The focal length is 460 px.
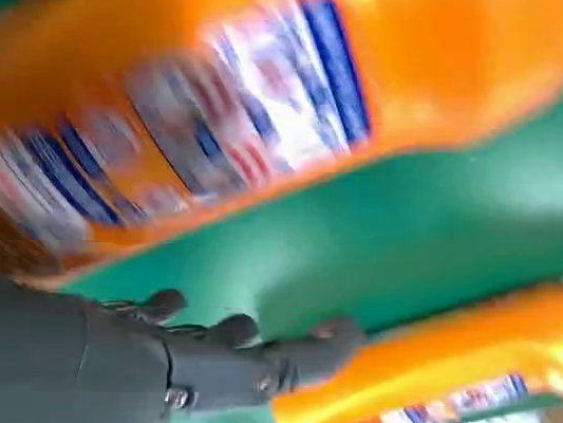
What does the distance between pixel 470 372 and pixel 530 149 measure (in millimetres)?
178

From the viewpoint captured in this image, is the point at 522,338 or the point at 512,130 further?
the point at 522,338

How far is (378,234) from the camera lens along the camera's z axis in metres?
0.278

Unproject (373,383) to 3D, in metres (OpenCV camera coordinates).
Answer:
(0.069, 0.132, 0.360)

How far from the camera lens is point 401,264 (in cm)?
31.0

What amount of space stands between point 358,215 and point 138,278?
0.441 feet

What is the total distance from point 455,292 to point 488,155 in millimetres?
146

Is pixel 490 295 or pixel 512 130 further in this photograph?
pixel 490 295

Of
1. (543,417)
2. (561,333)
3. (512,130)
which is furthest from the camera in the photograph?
(543,417)

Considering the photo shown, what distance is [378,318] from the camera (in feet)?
1.211

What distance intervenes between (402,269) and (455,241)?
0.123 feet

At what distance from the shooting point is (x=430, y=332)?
36.3 centimetres

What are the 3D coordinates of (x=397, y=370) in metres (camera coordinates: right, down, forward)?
(0.086, 0.120, 0.357)

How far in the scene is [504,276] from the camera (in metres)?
0.345

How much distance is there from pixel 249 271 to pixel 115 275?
0.267 feet

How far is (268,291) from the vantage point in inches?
12.08

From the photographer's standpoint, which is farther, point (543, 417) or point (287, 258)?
point (543, 417)

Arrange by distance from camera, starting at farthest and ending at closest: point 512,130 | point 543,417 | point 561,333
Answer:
1. point 543,417
2. point 561,333
3. point 512,130

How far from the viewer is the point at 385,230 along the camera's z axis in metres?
0.275

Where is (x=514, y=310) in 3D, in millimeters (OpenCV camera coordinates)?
(164, 70, 345)

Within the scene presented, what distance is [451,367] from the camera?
34.6 centimetres

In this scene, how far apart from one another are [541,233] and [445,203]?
0.085 metres

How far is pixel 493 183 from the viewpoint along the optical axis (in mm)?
258
